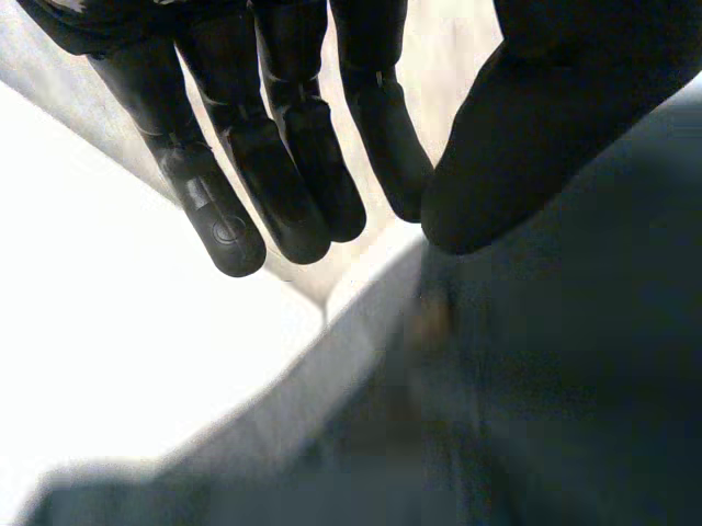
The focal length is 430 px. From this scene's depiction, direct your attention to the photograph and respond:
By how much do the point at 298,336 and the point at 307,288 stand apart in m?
0.090

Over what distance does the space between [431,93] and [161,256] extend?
1.151 feet

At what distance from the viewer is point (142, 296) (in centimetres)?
39.7

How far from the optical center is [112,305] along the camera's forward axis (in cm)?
37.0

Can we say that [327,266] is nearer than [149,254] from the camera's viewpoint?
No

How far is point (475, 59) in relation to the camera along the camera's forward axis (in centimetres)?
48.5

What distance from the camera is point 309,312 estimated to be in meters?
0.559

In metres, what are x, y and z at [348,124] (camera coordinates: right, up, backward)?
(-0.004, 0.167, -0.505)

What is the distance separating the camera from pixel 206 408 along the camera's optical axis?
1.208 feet

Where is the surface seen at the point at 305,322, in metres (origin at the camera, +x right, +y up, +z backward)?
(-0.058, -0.070, -0.539)

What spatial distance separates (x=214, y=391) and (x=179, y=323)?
7.4 cm

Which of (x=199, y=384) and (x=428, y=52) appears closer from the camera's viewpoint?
(x=199, y=384)

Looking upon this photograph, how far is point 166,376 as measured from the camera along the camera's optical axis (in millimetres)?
361

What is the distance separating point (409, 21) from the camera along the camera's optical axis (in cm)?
46.4

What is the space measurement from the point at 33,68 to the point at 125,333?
12.63 inches

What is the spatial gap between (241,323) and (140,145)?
24.0cm

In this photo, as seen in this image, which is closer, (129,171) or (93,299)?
(93,299)

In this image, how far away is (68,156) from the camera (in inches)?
17.93

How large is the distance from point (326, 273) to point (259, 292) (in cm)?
9.7

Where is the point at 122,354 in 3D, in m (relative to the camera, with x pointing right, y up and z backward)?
(-0.189, -0.072, -0.352)

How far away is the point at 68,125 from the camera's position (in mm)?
481
